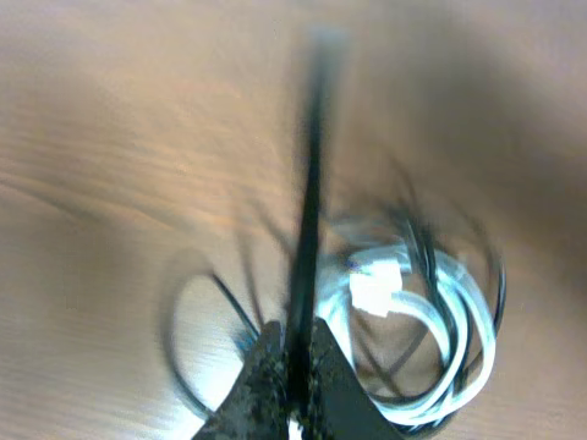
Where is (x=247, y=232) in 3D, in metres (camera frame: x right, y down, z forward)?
(-0.036, 0.010, 0.309)

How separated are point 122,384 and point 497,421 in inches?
10.43

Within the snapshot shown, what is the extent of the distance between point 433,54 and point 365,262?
0.599ft

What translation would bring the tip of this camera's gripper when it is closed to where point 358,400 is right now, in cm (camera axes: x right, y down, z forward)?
(1.2, -0.6, -3.2)

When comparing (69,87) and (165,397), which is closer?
(165,397)

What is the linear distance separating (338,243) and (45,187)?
0.251 m

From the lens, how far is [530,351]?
0.274 metres

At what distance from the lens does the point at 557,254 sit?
0.286 meters

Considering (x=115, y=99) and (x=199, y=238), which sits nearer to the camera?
(x=199, y=238)

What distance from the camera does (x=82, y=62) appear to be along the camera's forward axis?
357 mm

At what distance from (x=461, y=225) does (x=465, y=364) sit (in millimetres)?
98

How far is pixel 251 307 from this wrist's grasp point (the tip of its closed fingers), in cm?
20.6

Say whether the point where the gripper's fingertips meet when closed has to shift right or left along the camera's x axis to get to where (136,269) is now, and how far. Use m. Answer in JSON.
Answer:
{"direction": "left", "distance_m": 0.122}

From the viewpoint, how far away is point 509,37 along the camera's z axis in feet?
1.068

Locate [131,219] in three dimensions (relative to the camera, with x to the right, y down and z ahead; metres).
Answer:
(-0.132, -0.001, 0.320)

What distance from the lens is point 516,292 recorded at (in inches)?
11.13

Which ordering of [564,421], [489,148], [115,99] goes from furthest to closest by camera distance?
[115,99], [489,148], [564,421]

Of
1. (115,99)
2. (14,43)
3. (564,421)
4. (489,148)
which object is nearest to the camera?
(564,421)

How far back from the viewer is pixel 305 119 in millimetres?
325

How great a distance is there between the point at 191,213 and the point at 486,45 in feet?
0.908

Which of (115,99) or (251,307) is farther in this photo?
(115,99)

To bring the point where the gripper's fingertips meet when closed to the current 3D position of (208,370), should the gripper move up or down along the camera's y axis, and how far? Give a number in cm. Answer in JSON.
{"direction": "down", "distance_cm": 7.6}

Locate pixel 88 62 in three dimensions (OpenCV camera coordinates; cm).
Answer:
(-18.7, -14.4, 35.6)

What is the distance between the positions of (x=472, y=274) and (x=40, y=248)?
33.9 cm

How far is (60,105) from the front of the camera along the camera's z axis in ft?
1.145

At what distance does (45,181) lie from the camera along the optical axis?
1.097 feet

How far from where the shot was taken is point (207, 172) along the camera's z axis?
323 mm
